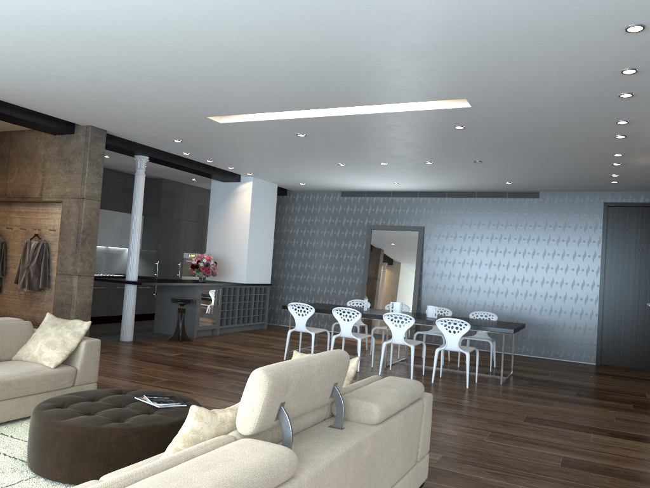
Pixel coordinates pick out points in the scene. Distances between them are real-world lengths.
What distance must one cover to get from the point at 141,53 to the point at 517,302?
317 inches

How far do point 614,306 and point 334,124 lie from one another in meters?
6.34

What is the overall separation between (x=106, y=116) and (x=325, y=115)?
9.06ft

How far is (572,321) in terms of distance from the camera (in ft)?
32.4

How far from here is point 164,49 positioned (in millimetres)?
4506

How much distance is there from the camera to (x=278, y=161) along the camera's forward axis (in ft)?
29.8

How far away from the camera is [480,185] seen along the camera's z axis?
10.1 m

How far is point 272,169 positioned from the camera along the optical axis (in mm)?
9919

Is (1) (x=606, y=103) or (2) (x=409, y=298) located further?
(2) (x=409, y=298)

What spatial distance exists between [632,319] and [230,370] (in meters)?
6.91

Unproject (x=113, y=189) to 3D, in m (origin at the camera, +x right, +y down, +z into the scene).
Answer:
(-4.22, -1.09, 11.21)

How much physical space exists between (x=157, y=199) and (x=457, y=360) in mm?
6941

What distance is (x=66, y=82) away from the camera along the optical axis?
5.59m

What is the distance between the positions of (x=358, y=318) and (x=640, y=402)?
11.5 feet

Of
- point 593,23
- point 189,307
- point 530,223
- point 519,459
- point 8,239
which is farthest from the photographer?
point 530,223

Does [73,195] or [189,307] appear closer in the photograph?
[73,195]

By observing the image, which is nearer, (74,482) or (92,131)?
(74,482)

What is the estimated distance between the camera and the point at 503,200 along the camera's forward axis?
10546 mm

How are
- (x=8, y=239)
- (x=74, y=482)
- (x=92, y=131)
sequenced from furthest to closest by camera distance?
(x=8, y=239)
(x=92, y=131)
(x=74, y=482)

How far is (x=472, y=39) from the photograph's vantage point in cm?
393

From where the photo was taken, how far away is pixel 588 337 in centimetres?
977

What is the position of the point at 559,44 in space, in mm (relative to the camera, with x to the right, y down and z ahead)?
(1625, -1383, 3899)

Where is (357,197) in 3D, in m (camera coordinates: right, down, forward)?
(0.69, -0.98, 11.86)
